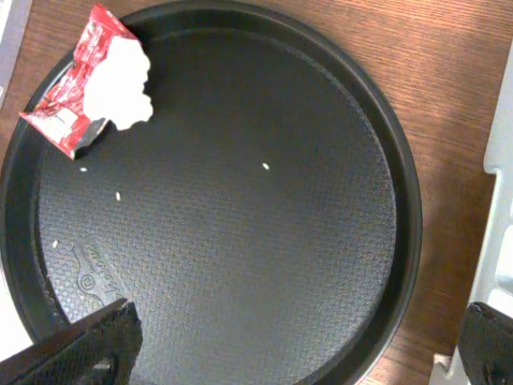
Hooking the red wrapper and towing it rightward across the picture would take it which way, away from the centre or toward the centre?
Toward the centre
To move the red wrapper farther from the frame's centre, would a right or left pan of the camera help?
Right
